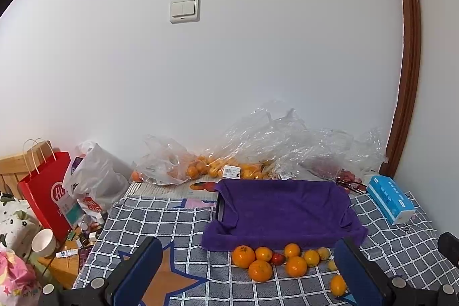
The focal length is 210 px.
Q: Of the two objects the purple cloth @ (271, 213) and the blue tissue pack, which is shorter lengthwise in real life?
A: the blue tissue pack
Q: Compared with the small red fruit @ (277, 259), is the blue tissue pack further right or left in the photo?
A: right
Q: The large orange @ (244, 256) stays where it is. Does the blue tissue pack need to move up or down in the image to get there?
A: down
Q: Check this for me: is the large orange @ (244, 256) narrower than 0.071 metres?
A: yes
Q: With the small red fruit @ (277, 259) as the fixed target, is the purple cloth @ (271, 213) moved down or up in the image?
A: down
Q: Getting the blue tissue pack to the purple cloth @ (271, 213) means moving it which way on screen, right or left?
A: left
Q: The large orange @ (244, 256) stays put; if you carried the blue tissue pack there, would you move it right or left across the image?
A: left
